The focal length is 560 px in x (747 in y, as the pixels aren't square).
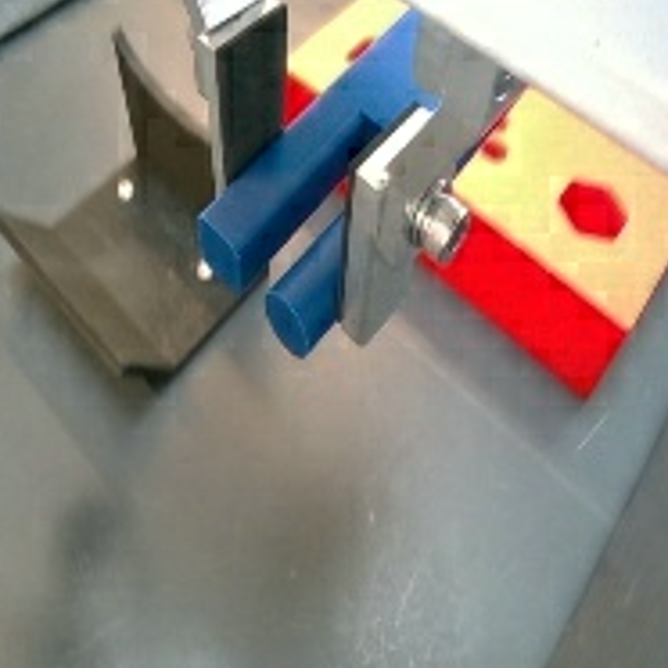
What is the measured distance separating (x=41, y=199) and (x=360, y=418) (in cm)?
23.9

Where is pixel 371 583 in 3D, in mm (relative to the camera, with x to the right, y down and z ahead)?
(17, 87, 261)

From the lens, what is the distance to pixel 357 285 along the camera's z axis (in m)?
0.123

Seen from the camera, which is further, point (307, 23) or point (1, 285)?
point (307, 23)

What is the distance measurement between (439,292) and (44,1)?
0.371 m

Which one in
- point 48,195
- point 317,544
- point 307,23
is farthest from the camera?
point 307,23

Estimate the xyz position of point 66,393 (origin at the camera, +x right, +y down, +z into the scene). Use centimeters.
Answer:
(-14.6, 2.4, 29.3)

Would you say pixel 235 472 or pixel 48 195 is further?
pixel 48 195

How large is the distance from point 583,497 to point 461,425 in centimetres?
6.3

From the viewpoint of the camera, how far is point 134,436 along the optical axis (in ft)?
0.934

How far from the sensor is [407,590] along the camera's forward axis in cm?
26.0

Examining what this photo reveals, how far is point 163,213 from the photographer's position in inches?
13.67

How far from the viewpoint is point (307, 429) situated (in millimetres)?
295

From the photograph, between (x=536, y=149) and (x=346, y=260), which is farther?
(x=536, y=149)

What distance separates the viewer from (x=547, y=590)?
0.871ft

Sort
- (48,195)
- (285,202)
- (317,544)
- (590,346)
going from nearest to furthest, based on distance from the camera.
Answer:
(285,202) < (317,544) < (590,346) < (48,195)

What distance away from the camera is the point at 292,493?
0.277 metres

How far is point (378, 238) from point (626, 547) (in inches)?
8.31

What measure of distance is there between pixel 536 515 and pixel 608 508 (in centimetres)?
3.6

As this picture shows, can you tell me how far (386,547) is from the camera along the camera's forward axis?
10.59 inches

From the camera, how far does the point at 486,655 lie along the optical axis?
250 mm

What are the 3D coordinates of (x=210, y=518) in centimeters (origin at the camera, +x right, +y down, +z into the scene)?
(-6.1, 6.8, 26.8)

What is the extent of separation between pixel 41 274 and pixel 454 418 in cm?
22.6
